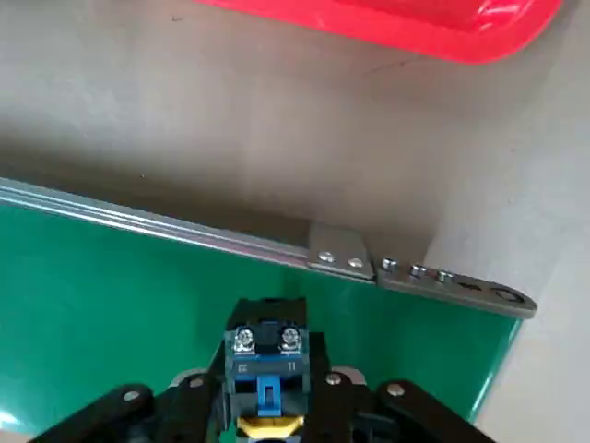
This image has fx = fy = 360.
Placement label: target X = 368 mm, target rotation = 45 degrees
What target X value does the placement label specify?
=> 368 mm
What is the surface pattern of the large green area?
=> It is a plain, uniform green with a smooth, slightly glossy finish.
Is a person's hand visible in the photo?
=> No, it is not.
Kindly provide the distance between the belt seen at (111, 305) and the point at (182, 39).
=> 15.6cm.
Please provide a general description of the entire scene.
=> A smooth green surface with a metal rail and bracket along its edge, resembling a conveyor belt, extends across the view. A black gripper mechanism with blue and yellow parts appears at the bottom. Part of a glossy red object is visible at the top, against a plain greyish-beige background.
